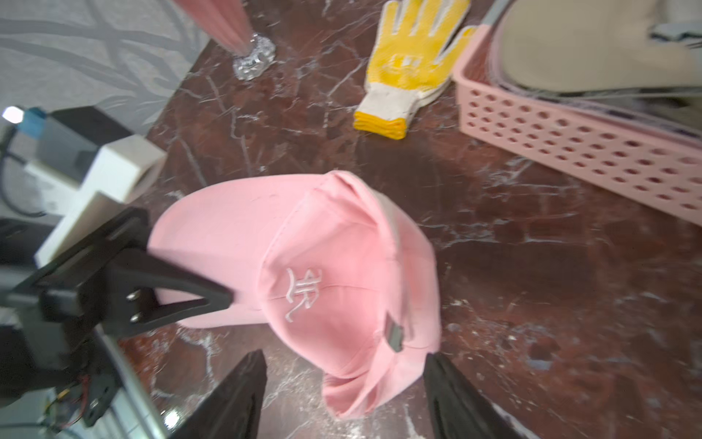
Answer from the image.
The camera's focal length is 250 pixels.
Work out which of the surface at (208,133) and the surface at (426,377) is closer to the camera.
surface at (426,377)

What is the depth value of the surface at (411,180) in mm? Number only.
307

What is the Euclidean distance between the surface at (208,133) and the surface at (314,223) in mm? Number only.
414

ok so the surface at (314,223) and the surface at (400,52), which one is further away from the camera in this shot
surface at (400,52)

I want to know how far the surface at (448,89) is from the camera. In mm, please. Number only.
327

